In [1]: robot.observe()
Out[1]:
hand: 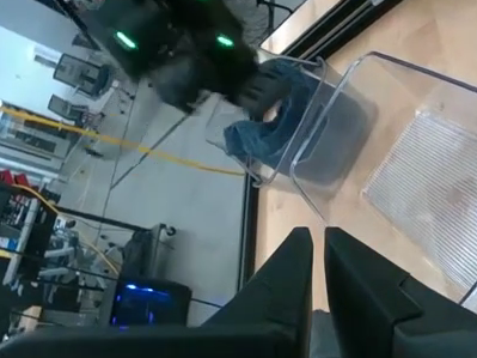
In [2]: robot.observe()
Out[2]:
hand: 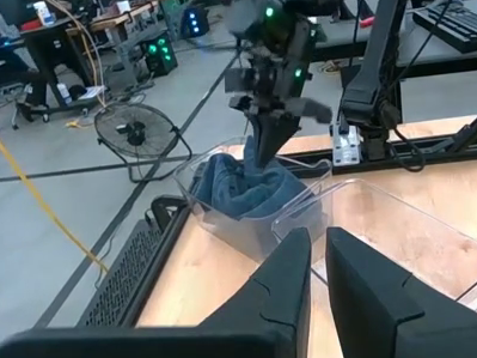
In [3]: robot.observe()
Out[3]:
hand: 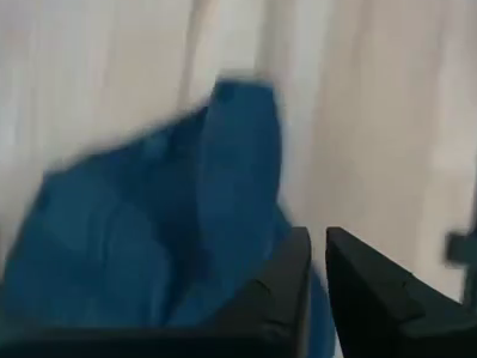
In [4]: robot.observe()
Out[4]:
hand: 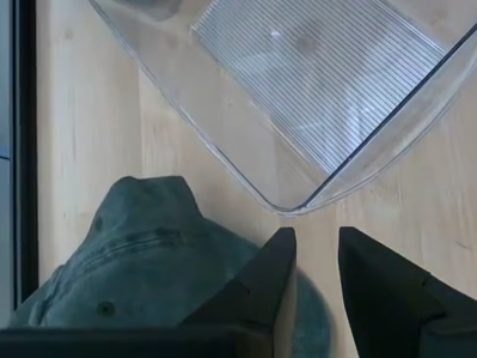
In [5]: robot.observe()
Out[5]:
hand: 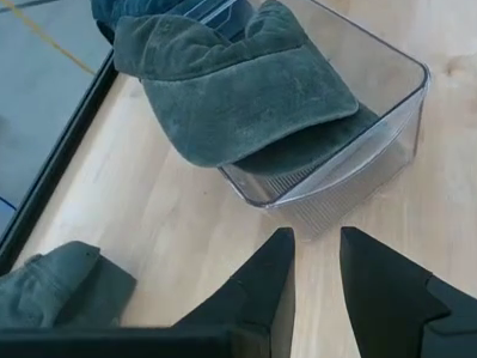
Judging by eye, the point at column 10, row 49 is 10.2 feet from the camera.
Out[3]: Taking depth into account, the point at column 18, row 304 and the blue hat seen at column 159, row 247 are 0.3 feet apart.
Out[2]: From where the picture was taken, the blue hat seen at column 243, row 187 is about 2.0 feet away.
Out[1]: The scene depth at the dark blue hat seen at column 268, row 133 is 1.5 feet.
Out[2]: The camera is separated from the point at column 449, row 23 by 3.6 feet.
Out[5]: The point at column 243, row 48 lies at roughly 0.9 feet from the camera.
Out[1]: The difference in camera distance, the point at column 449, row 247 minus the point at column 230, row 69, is -0.2 feet.
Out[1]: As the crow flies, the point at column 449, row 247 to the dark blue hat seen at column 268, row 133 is 0.8 feet.
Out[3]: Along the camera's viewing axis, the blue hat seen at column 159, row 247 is 0.8 feet out.
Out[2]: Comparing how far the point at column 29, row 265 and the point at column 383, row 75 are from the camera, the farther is the point at column 29, row 265.
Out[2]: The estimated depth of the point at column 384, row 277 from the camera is 0.2 feet.
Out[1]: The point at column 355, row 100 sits 1.4 feet from the camera.
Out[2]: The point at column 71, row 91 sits 16.0 feet from the camera.
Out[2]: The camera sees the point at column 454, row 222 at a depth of 1.8 feet.
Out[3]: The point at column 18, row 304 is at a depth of 0.8 feet.
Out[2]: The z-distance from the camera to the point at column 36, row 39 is 14.5 feet.
